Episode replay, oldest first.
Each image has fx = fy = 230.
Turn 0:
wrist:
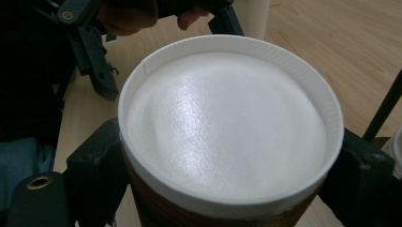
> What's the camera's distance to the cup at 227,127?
I'd say 7.5 cm.
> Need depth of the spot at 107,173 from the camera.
The spot at 107,173 sits about 7.1 cm away.
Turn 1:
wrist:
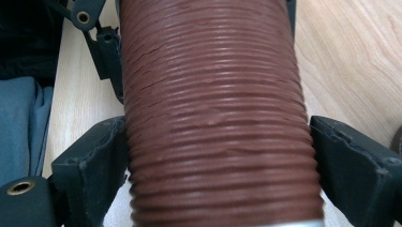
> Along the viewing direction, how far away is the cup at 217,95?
Its depth is about 5.9 cm.
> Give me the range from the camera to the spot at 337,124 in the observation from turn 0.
Somewhere near 7.2 cm.
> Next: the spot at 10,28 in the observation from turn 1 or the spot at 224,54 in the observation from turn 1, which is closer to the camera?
The spot at 224,54 in the observation from turn 1 is closest.
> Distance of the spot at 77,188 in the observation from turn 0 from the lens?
Roughly 6.7 cm from the viewpoint.
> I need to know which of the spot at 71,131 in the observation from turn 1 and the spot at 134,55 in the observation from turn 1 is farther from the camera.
Looks like the spot at 71,131 in the observation from turn 1.
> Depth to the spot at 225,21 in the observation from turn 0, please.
Roughly 17.6 cm from the viewpoint.
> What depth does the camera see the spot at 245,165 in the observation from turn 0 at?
Maybe 6.8 cm.
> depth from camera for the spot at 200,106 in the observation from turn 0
Close to 8.0 cm.
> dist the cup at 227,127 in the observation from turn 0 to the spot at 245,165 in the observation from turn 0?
That's roughly 1.4 cm.
